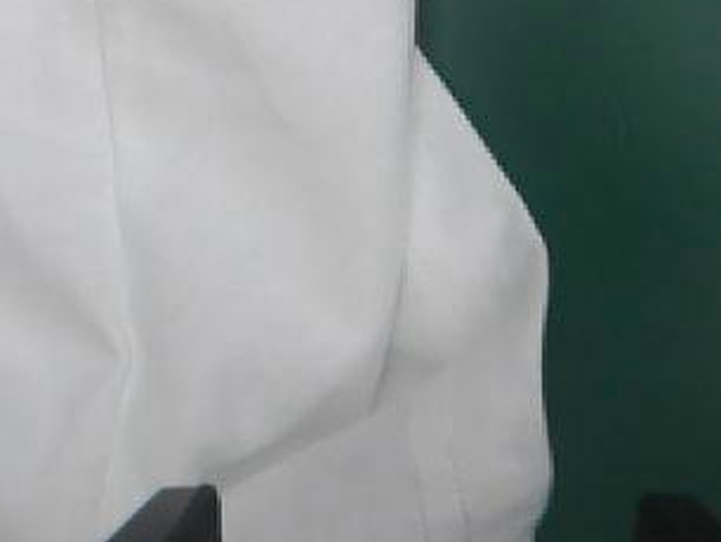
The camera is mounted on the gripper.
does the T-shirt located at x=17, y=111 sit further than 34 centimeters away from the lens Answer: Nope
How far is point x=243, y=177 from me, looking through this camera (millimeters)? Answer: Approx. 217 millimeters
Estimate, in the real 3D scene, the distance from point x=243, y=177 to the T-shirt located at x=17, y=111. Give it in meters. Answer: Approx. 0.042 meters
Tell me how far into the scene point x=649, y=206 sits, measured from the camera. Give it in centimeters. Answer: Approx. 21.8 centimeters
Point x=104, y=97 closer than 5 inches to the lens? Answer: Nope
